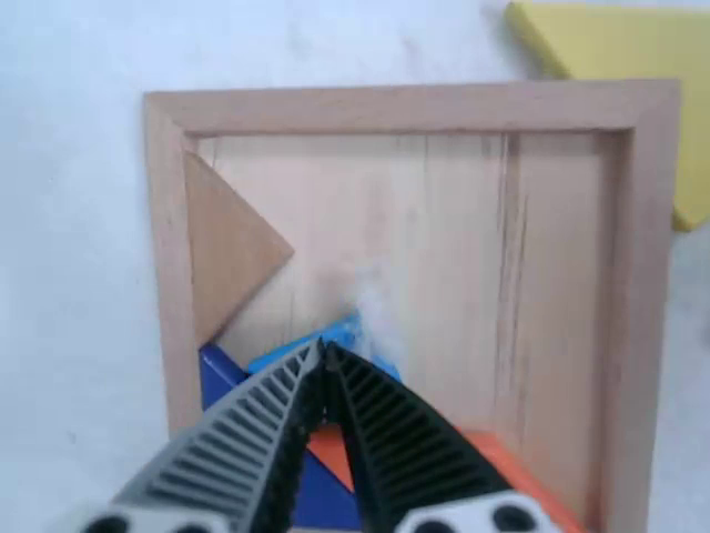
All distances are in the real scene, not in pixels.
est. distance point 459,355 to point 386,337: 21 millimeters
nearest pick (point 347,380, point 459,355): point 347,380
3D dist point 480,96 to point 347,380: 79 millimeters
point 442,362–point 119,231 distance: 98 millimeters
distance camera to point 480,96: 129 millimeters
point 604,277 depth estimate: 133 millimeters
